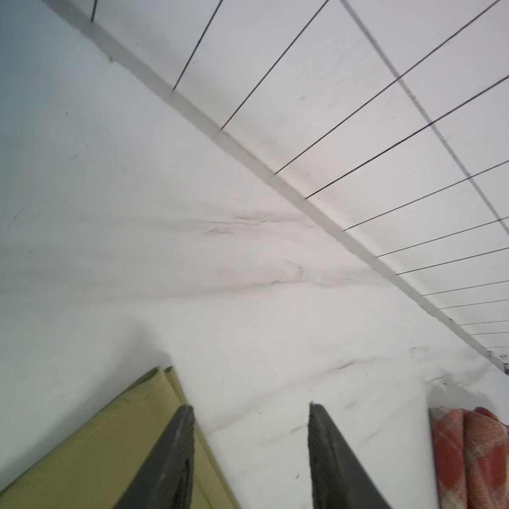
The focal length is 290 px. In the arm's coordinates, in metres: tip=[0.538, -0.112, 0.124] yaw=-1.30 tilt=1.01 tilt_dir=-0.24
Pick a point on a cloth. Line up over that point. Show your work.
Cloth: pixel (492, 469)
Where the gripper would land: (137, 396)
Error right in the image ≈ 0.414 m
Error up in the image ≈ -0.092 m
Image right, in the arm's axes = (cos(yaw), sin(yaw)) = (cos(-1.30), sin(-1.30)) = (0.267, -0.964)
Image up, in the arm's axes = (-sin(yaw), cos(yaw)) = (0.964, 0.267)
Move = error right × image right + error up × image up = 0.414 × (0.267, -0.964) + (-0.092) × (0.964, 0.267) = (0.022, -0.424) m
New position = tip + move = (0.538, -0.112) + (0.022, -0.424) = (0.560, -0.536) m
Distance to move = √(0.022² + (-0.424)²) = 0.425 m
Lined up to begin with (within 0.02 m)? 0.425 ≥ 0.02, so no
